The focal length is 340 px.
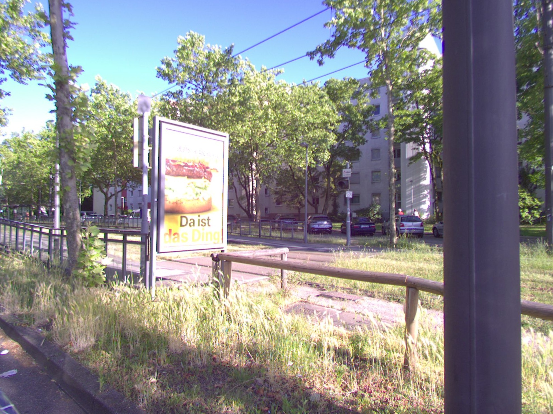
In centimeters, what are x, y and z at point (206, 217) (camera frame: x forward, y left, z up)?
(551, 115, -17)

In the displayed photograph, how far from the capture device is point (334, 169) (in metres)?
45.6

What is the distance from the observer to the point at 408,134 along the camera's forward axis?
31116 millimetres

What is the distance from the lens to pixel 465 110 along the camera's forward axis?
68.9 inches

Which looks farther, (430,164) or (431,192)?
(431,192)

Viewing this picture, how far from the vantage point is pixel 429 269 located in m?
8.60

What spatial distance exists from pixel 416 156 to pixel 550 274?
27.7m

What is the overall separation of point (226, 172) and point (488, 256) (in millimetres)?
9864

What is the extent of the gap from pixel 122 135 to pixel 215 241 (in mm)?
25380

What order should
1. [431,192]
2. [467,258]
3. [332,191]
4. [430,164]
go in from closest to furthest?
[467,258] < [430,164] < [431,192] < [332,191]

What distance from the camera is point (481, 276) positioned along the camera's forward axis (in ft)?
24.9

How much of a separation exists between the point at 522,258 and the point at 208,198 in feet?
27.9

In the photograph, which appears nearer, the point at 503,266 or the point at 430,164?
the point at 503,266

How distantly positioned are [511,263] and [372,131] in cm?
3041

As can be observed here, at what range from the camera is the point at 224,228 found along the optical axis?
5842 millimetres

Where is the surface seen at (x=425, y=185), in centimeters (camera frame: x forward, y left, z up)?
(3795, -1580, 226)

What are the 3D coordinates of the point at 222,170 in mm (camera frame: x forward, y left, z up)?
(5835, 937, 604)

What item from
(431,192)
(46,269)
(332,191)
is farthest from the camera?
(332,191)

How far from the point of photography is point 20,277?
6.88m

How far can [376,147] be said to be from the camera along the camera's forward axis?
4481 cm

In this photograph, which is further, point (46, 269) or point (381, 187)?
point (381, 187)

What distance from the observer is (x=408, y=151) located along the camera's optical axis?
38740 millimetres

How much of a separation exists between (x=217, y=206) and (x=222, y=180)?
0.44 m
